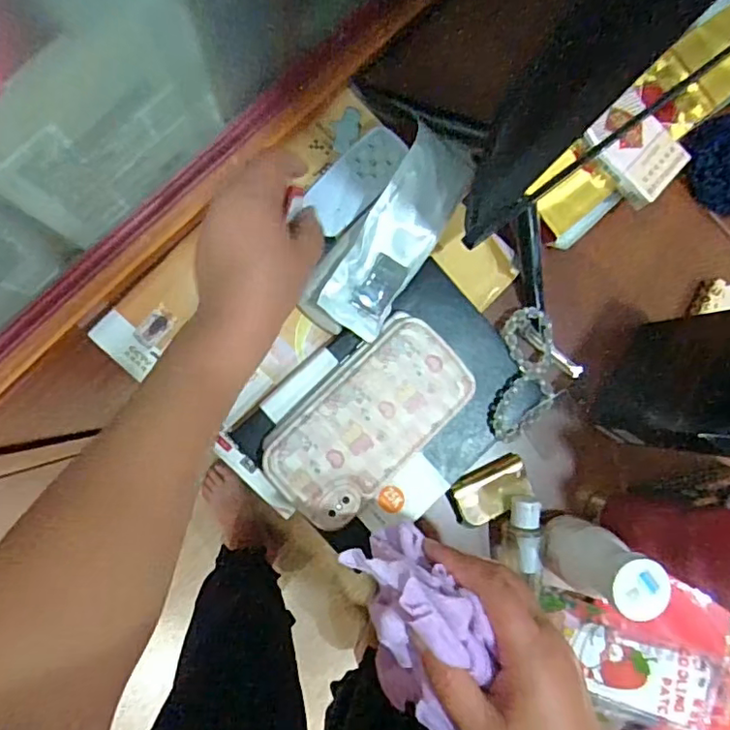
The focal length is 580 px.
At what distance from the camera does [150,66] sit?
30.5 centimetres

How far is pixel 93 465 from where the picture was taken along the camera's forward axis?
28.3 cm

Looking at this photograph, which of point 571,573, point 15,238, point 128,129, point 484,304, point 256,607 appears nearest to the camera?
point 128,129

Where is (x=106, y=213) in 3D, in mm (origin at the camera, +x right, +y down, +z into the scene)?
(-172, -101, 385)

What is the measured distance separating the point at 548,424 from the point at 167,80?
0.374 metres

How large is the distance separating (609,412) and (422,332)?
17.4cm

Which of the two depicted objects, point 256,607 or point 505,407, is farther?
point 256,607

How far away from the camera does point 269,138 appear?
44.3 cm

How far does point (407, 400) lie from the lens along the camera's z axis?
430 millimetres

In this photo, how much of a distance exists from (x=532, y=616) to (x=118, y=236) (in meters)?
0.365

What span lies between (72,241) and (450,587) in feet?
1.083

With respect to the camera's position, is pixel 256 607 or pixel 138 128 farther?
pixel 256 607

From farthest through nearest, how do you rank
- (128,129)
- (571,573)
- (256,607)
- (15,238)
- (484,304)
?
(256,607)
(484,304)
(571,573)
(15,238)
(128,129)

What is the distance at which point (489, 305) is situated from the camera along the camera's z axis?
0.480 m

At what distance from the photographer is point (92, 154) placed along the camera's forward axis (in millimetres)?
320

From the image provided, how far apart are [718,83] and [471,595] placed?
453 mm

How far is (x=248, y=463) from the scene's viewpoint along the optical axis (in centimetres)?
44.7

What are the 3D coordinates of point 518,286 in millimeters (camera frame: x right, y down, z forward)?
(125, -64, 472)

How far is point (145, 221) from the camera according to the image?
0.416 meters

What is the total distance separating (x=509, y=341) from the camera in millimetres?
459

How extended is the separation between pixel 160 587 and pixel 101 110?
0.804ft

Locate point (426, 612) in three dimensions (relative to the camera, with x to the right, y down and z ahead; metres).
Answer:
(0.033, 0.132, 0.308)

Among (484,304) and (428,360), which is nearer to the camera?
(428,360)
